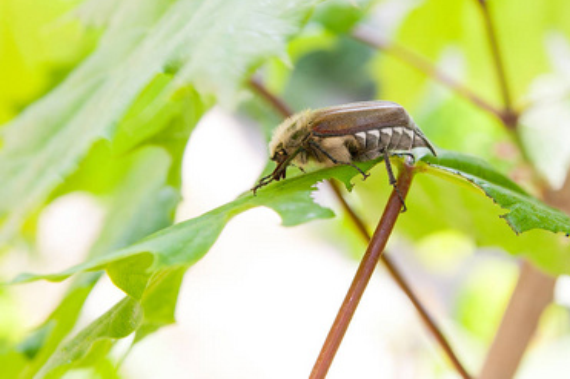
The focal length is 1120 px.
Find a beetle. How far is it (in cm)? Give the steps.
Position in the image: (344, 138)
Opposite edges: (269, 148), (418, 129)
Span in pixels = sqrt((418 - 269)^2 + (148 - 129)^2) = 150 px
Actual span ≈ 2.7 cm
Distance = focal length * actual span / span in pixels = 1120 * 2.7 / 150 = 20.2 cm
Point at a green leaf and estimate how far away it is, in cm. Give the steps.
Position in the image: (202, 233)
Opposite edges: (14, 280), (371, 163)
Span in pixels = sqrt((371 - 14)^2 + (280 - 163)^2) = 376 px
Actual span ≈ 5.5 cm
Distance = focal length * actual span / span in pixels = 1120 * 5.5 / 376 = 16.4 cm
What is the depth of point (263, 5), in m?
0.16
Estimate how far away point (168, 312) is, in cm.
18.6
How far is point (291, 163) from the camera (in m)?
0.20
